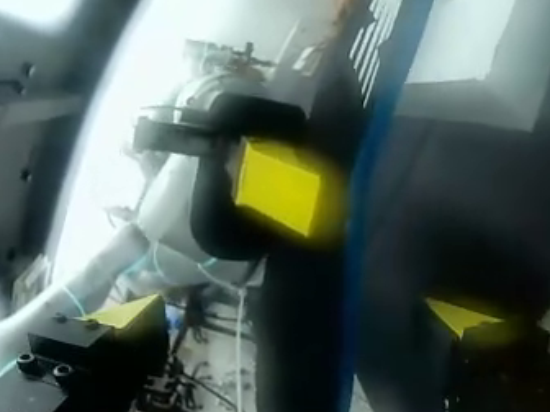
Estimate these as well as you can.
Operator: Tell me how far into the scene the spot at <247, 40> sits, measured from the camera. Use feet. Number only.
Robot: 13.6
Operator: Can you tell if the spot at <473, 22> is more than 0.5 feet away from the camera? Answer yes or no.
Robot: yes
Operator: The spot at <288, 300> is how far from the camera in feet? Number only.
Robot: 0.4
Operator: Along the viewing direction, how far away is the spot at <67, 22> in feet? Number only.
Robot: 10.0
